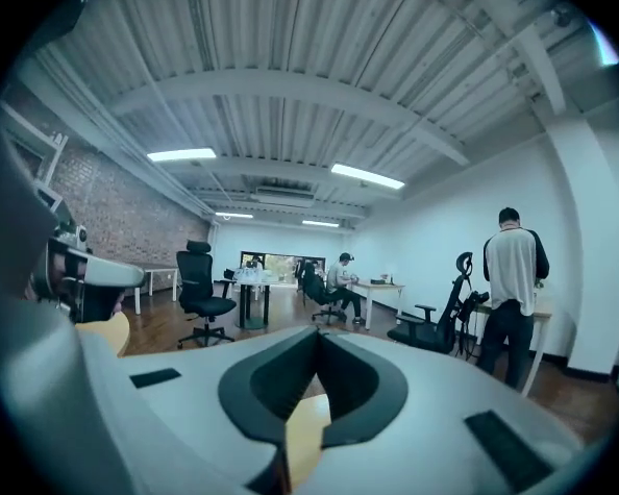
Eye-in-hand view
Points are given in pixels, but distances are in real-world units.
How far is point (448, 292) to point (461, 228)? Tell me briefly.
Straight line: 3.3 feet.
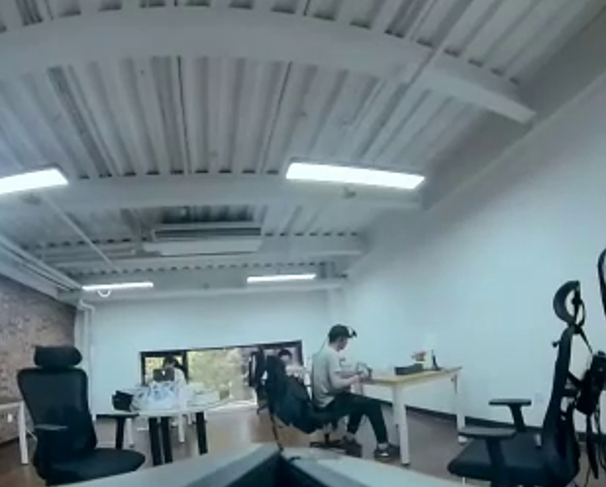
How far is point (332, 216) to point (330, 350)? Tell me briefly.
Straight line: 7.1 feet.
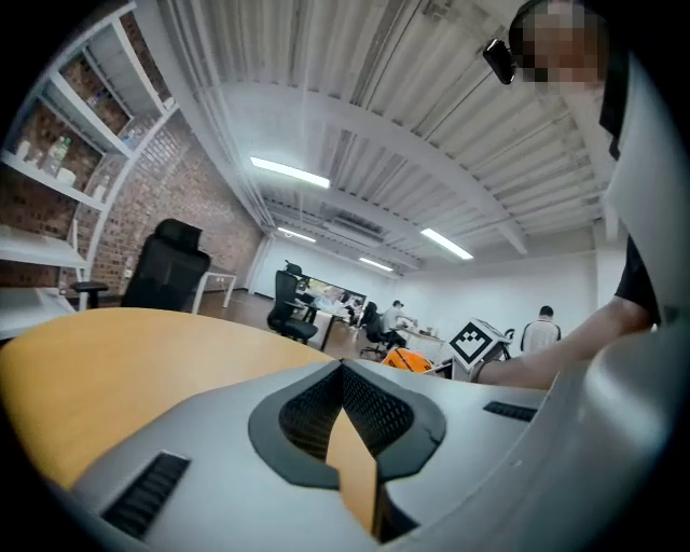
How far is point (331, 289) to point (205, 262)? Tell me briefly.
Straight line: 16.2 feet.
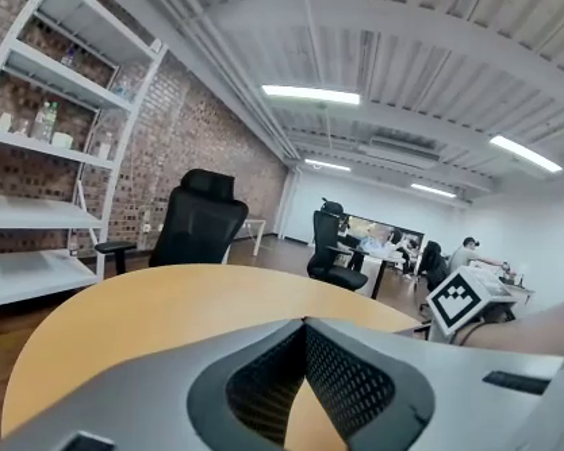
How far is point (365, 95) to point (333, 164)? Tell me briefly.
Straight line: 7.6 feet.
